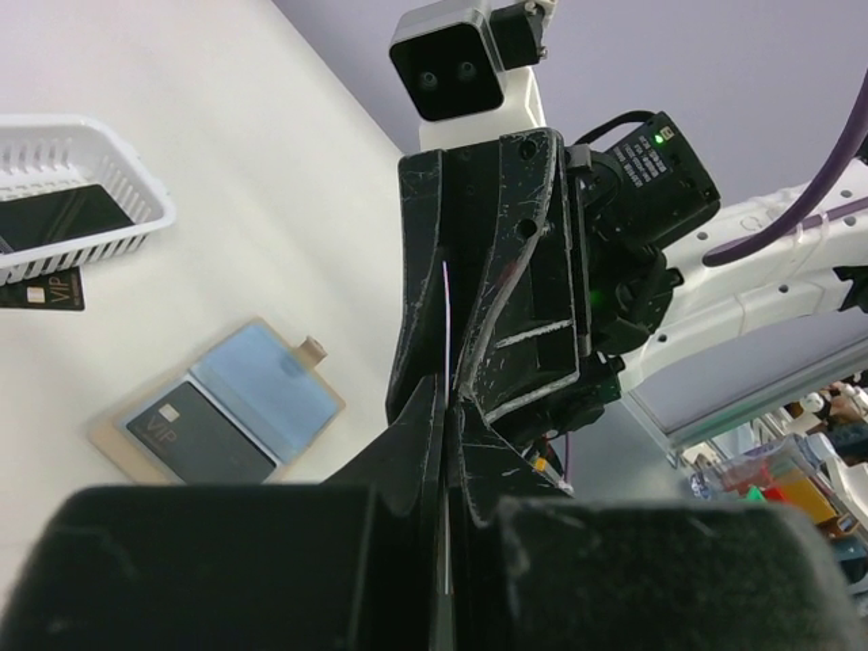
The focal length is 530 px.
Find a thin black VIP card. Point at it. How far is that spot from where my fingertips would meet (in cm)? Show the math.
Where the fingertips would meet: at (444, 394), depth ≈ 14.9 cm
Thin black VIP card: at (182, 427), depth ≈ 33.8 cm
Forward = object depth - fingertip depth = 33.8 - 14.9 = 18.9 cm
Right of the fingertips ≈ -16.7 cm
Down from the fingertips ≈ 4.6 cm
Straight-line distance = sqrt(forward^2 + right^2 + down^2) = sqrt(18.9^2 + (-16.7)^2 + 4.6^2) = 25.6 cm
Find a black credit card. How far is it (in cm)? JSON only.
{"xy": [52, 217], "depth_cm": 35.7}
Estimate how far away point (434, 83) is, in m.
0.225
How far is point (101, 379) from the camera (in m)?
0.328
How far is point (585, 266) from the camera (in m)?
0.232
